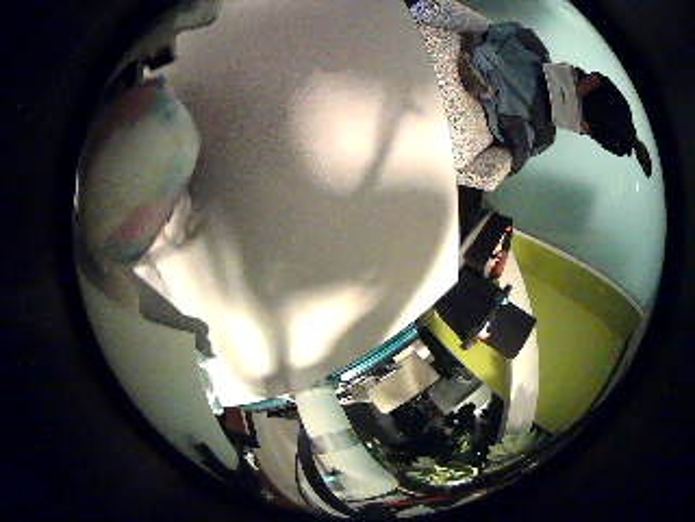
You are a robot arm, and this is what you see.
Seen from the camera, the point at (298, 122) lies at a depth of 7.8 centimetres.
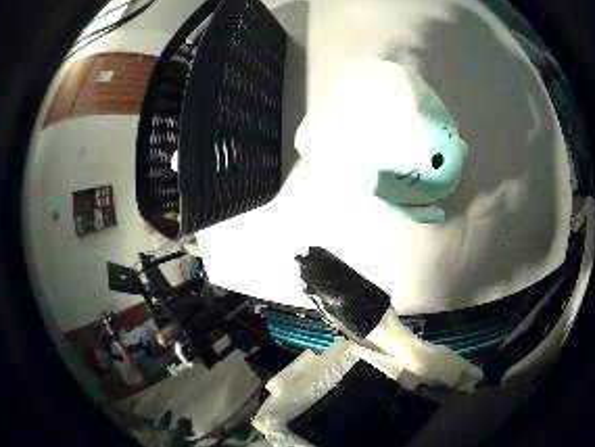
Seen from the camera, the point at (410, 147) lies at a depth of 6.8 centimetres.
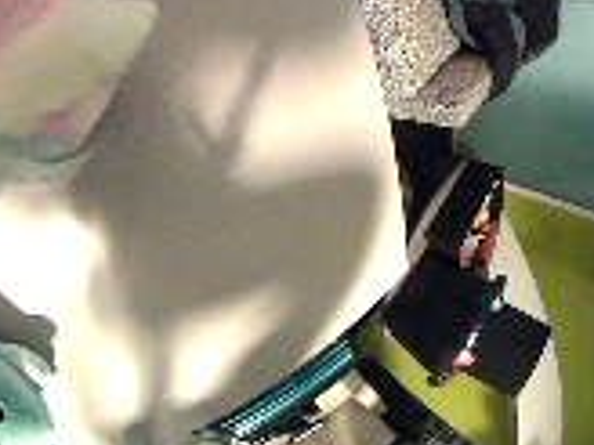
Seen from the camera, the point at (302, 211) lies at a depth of 18.7 centimetres.
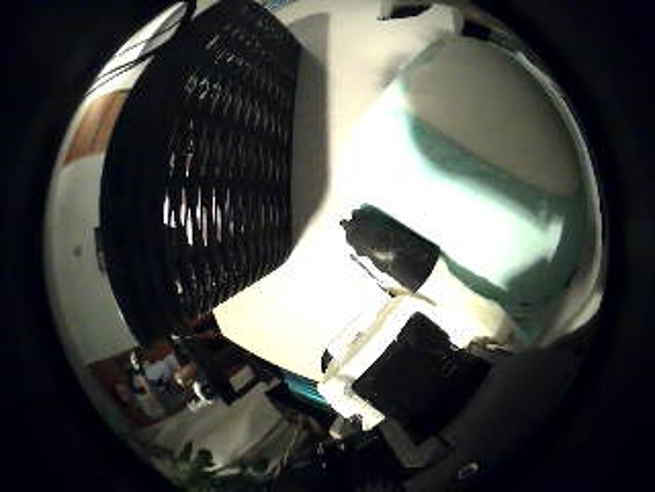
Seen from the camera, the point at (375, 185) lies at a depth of 10.6 centimetres.
